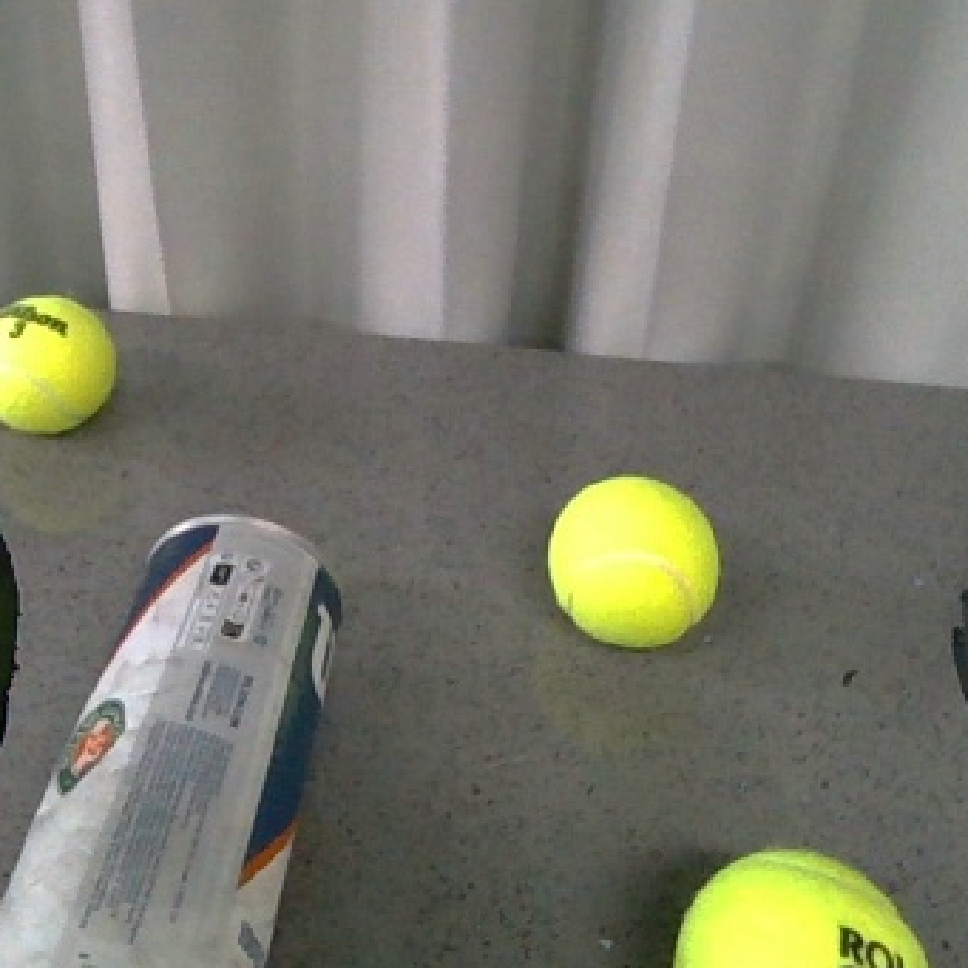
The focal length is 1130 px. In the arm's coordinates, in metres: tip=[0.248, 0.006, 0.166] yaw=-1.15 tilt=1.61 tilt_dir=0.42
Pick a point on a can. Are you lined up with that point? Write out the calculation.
Can: at (157, 850)
Going straight down, the gripper lands: below the picture
Offset right in the picture ≈ -0.070 m
Offset up in the picture ≈ 0.121 m
Picture right, in the arm's axes = (cos(yaw), sin(yaw)) = (cos(-1.15), sin(-1.15)) = (0.408, -0.913)
Picture up, in the arm's axes = (-sin(yaw), cos(yaw)) = (0.913, 0.408)
Move = offset right × picture right + offset up × picture up = -0.070 × (0.408, -0.913) + 0.121 × (0.913, 0.408) = (0.082, 0.113) m
Target = tip + move = (0.248, 0.006) + (0.082, 0.113) = (0.330, 0.119) m
Length of the move = √(0.082² + 0.113²) = 0.140 m
Lined up (within 0.02 m)? 0.140 ≥ 0.02, so no
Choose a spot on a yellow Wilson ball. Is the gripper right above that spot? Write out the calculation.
Yellow Wilson ball: at (631, 557)
Going straight down, the gripper lands: below the picture
Offset right in the picture ≈ 0.085 m
Offset up in the picture ≈ 0.258 m
Picture right, in the arm's axes = (cos(yaw), sin(yaw)) = (cos(-1.15), sin(-1.15)) = (0.408, -0.913)
Picture up, in the arm's axes = (-sin(yaw), cos(yaw)) = (0.913, 0.408)
Move = offset right × picture right + offset up × picture up = 0.085 × (0.408, -0.913) + 0.258 × (0.913, 0.408) = (0.270, 0.028) m
Target = tip + move = (0.248, 0.006) + (0.270, 0.028) = (0.518, 0.034) m
Length of the move = √(0.270² + 0.028²) = 0.271 m
Lined up (within 0.02 m)? 0.271 ≥ 0.02, so no
